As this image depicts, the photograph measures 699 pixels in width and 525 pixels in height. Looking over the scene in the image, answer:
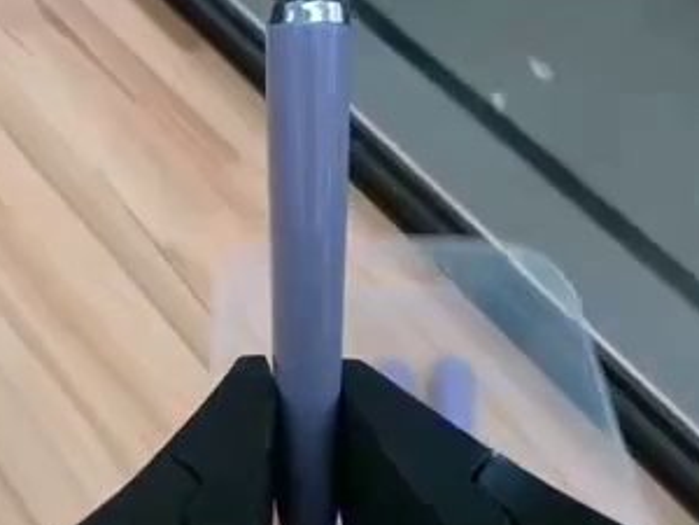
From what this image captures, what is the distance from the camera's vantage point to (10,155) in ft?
1.215

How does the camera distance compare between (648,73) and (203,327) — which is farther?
(648,73)

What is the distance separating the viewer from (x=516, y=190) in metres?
1.677

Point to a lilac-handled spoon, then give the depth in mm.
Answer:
(304, 232), 88 mm

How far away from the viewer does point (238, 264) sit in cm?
37.3

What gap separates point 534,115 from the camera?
1.821 m

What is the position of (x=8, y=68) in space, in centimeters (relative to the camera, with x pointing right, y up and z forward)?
(-19.1, 10.9, 40.0)

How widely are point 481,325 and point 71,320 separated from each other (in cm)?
20.1

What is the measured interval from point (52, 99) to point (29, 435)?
191 mm

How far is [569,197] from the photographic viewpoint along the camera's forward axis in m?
1.706

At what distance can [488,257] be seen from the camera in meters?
0.412

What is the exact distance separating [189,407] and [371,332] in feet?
0.317

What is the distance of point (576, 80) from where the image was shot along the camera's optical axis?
6.321 feet

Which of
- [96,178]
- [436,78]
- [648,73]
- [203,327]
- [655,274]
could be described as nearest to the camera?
[203,327]

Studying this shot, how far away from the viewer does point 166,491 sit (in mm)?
65

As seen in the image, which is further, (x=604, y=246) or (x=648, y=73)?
(x=648, y=73)

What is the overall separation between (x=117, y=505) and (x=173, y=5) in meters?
0.444

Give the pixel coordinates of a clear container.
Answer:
[504, 337]

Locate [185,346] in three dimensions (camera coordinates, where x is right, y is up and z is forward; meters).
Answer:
(-0.076, -0.039, 0.342)
